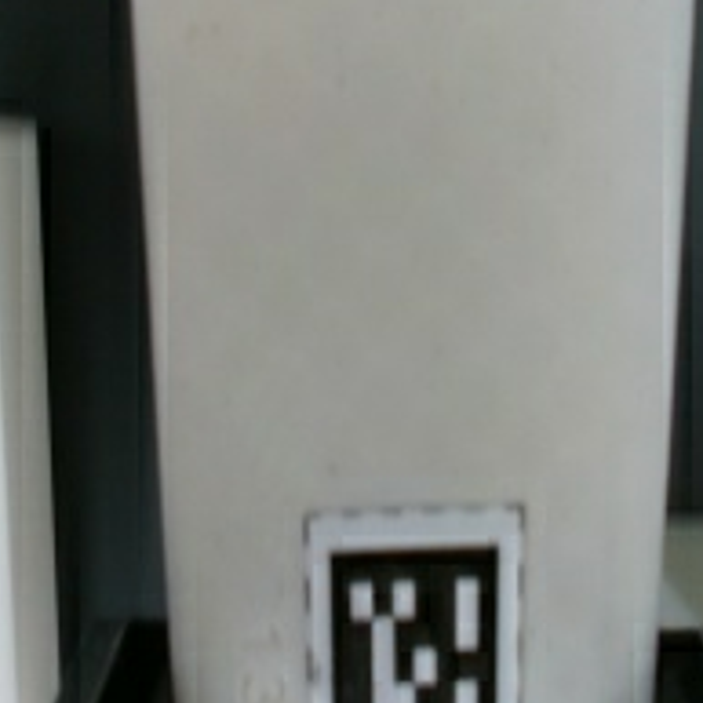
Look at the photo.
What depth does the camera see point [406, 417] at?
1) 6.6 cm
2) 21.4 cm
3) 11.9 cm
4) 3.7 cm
1)

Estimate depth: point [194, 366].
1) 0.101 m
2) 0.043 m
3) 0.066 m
3)

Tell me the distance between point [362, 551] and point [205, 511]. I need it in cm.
1.8 cm.

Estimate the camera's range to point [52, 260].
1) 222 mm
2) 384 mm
1)

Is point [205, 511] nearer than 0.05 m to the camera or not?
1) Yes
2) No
2)

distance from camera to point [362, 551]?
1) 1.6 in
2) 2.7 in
2)

